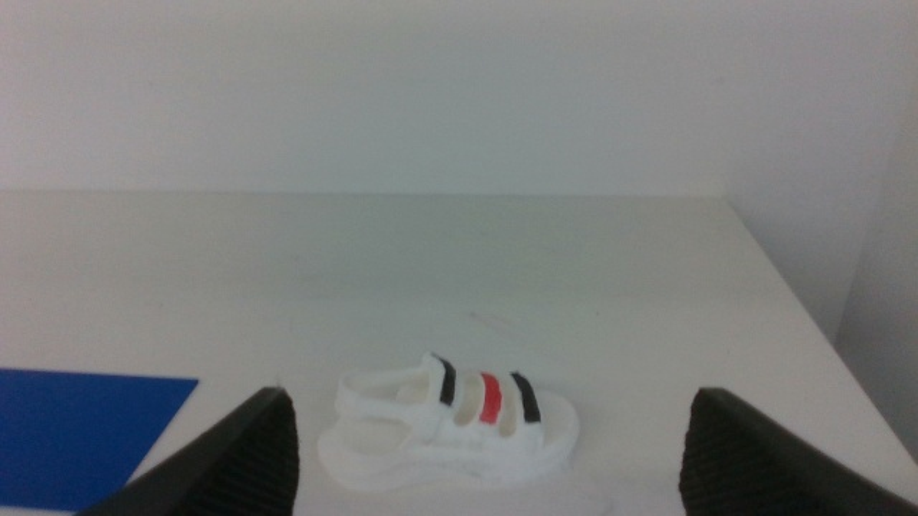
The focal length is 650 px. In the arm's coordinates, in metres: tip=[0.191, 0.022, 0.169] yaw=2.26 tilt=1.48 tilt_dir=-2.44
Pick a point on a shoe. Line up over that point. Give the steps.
Shoe: at (448, 420)
Where the gripper would land: below the picture
Error right in the picture ≈ -0.018 m
Error up in the picture ≈ 0.156 m
Picture right, in the arm's axes = (cos(yaw), sin(yaw)) = (cos(2.26), sin(2.26)) = (-0.636, 0.772)
Picture up, in the arm's axes = (-sin(yaw), cos(yaw)) = (-0.772, -0.636)
Move = error right × picture right + error up × picture up = -0.018 × (-0.636, 0.772) + 0.156 × (-0.772, -0.636) = (-0.109, -0.113) m
New position = tip + move = (0.191, 0.022) + (-0.109, -0.113) = (0.082, -0.091) m
Distance to move = √((-0.109)² + (-0.113)²) = 0.157 m
Lined up before the move (within 0.02 m)? 0.157 ≥ 0.02, so no
